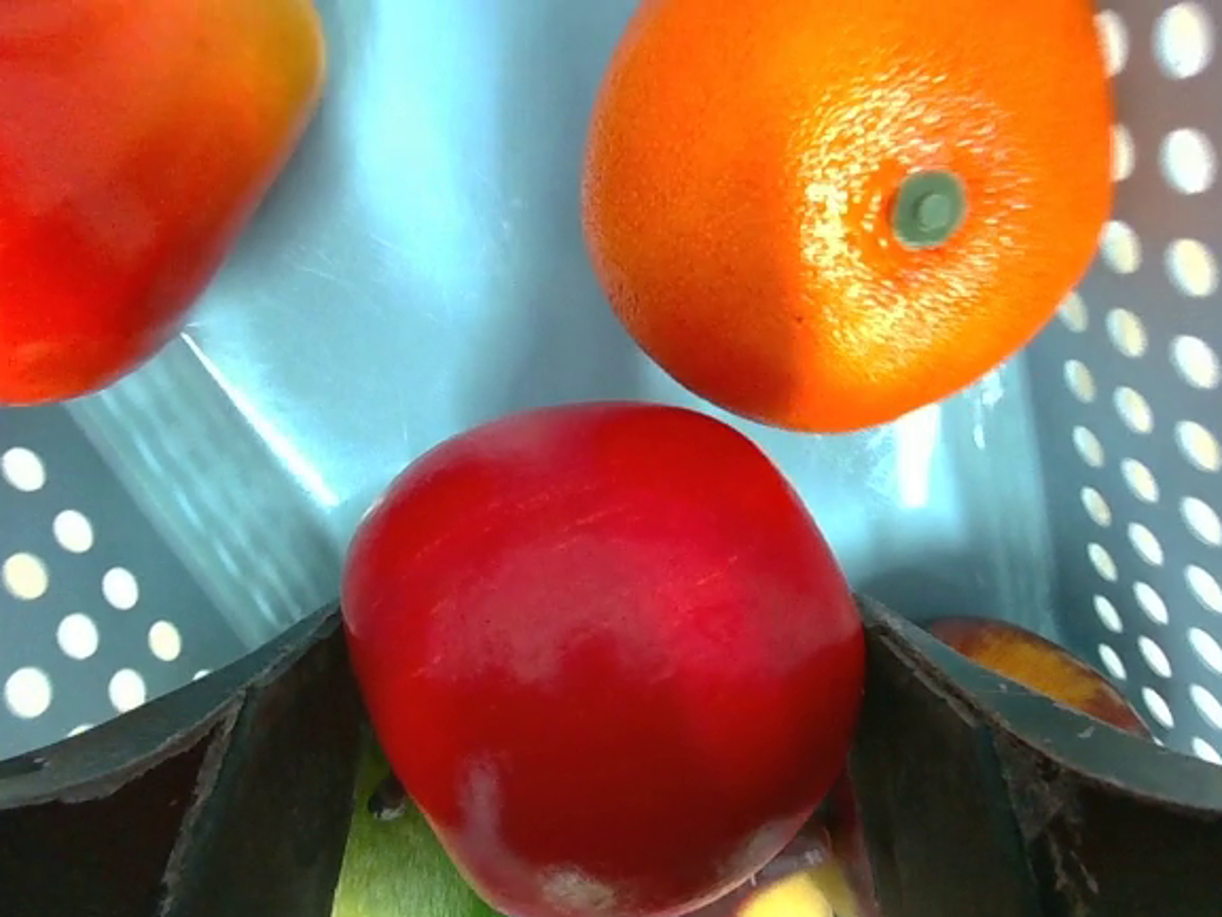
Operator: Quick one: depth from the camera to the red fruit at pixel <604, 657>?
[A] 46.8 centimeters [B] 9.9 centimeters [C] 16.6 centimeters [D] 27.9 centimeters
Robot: B
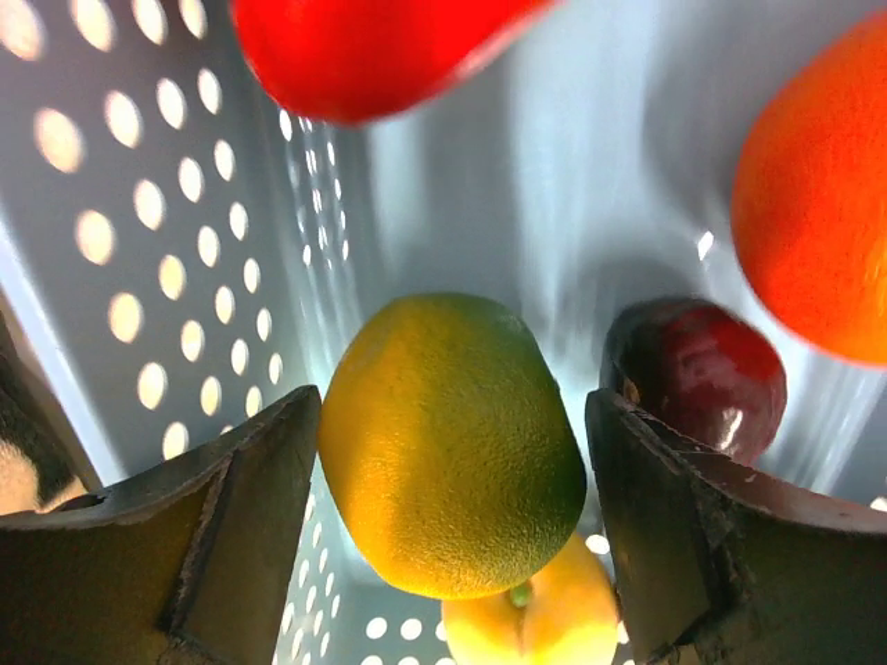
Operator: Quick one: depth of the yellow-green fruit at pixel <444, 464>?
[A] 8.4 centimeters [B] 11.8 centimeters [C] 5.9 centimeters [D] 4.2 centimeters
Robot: B
